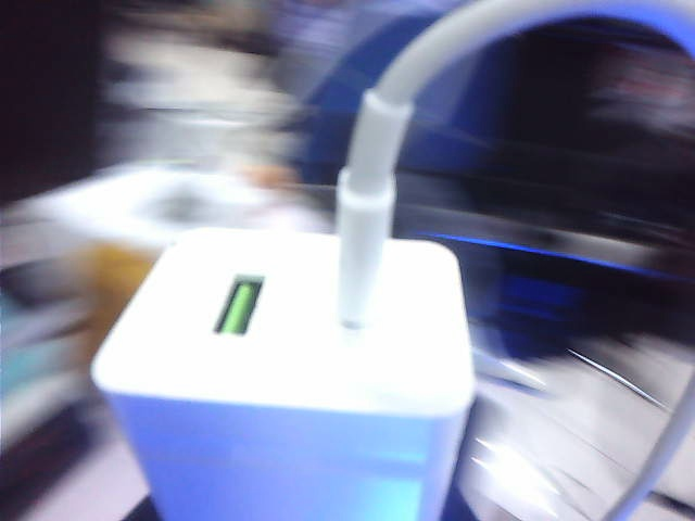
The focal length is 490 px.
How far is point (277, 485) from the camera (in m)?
0.065
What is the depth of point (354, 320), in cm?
6.1
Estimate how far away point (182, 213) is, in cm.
53.9
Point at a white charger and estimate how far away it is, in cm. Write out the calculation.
Pixel: (294, 380)
Edges: (92, 375), (472, 375)
Apparent span = 472 - 92 = 380 px
Actual span ~ 4.4 cm
Depth = focal length * actual span / apparent span = 490 * 4.4 / 380 = 5.7 cm
